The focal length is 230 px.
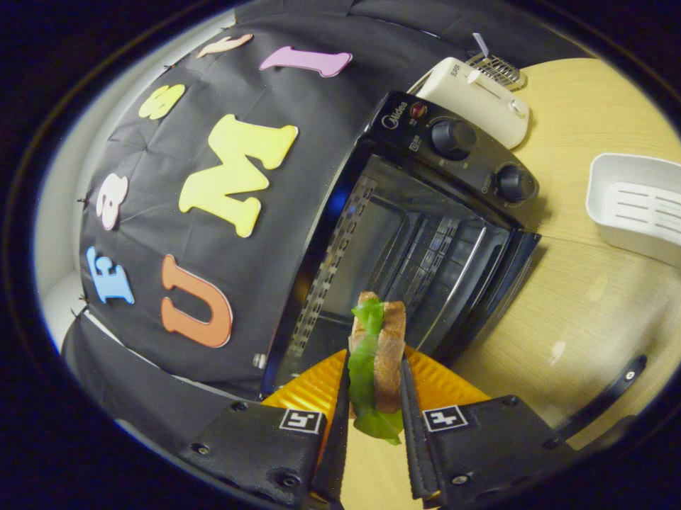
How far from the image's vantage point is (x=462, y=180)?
14.3 centimetres

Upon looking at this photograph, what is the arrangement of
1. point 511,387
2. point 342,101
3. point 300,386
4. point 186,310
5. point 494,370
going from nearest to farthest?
point 300,386 < point 511,387 < point 494,370 < point 342,101 < point 186,310

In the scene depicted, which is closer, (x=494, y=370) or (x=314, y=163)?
(x=494, y=370)

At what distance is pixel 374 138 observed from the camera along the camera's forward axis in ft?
0.419

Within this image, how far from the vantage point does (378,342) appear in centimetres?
11.9

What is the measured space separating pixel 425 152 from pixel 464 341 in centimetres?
20.1

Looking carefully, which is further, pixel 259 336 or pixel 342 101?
pixel 259 336

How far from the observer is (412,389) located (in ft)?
0.273

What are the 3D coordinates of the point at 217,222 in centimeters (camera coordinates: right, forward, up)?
(-34.6, 57.0, 10.5)

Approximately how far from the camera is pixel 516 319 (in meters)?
0.170

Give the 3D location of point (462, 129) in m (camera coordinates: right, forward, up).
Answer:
(0.078, 0.115, 0.097)

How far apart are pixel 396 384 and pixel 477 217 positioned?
0.178 metres

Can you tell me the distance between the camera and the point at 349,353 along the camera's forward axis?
0.430 ft

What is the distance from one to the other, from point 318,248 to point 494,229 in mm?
169

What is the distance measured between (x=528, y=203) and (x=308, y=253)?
204mm

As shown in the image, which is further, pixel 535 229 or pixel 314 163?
pixel 314 163

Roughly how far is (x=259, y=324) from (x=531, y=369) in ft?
2.213

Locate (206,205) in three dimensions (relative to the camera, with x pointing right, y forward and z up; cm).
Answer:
(-38.3, 55.7, 16.0)

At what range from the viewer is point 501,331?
0.593 feet

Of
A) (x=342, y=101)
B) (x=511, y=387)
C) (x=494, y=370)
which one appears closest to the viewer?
(x=511, y=387)

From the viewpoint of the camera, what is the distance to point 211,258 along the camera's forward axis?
1.932 ft

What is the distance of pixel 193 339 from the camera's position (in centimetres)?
64.8

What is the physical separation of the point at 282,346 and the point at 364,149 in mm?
173
